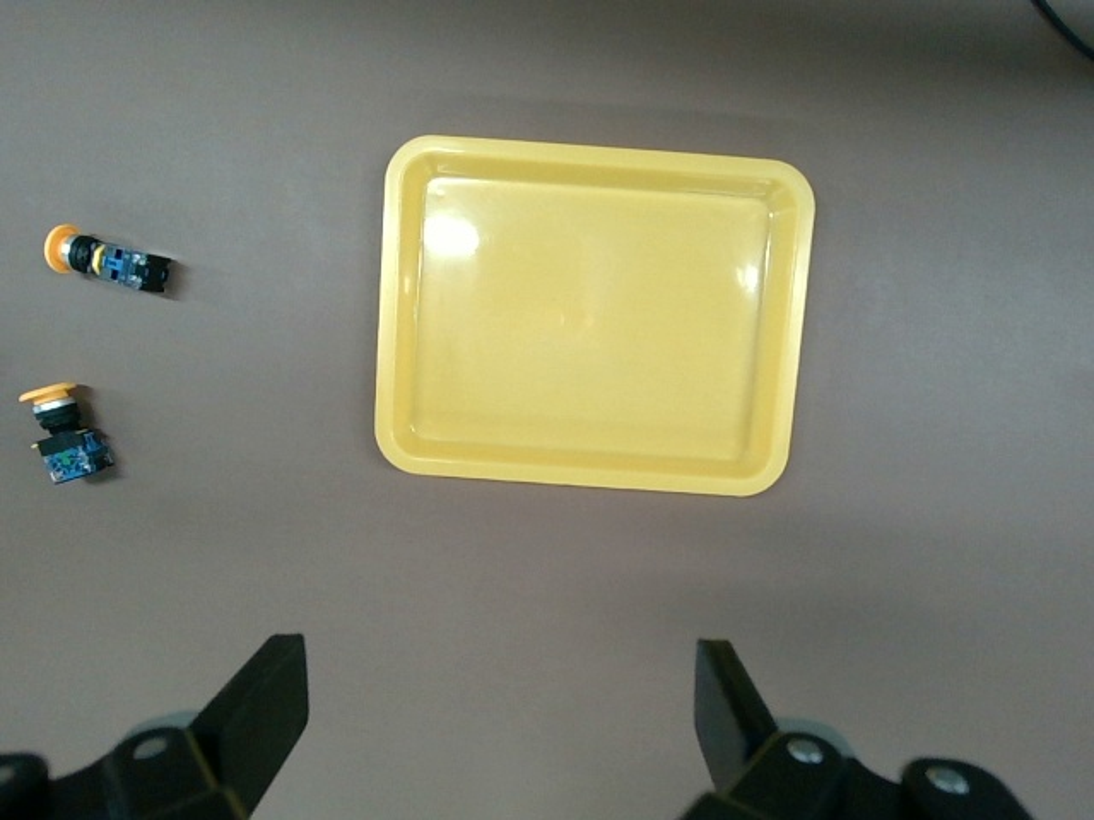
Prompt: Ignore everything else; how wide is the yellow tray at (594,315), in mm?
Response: Roughly 338 millimeters.

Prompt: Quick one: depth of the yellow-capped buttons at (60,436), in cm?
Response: The yellow-capped buttons at (60,436) sits about 53.6 centimeters away.

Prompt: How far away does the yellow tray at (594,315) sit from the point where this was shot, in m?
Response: Estimated at 0.549 meters.

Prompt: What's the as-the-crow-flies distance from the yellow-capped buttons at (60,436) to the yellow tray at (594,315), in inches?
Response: It comes to 17.6 inches.

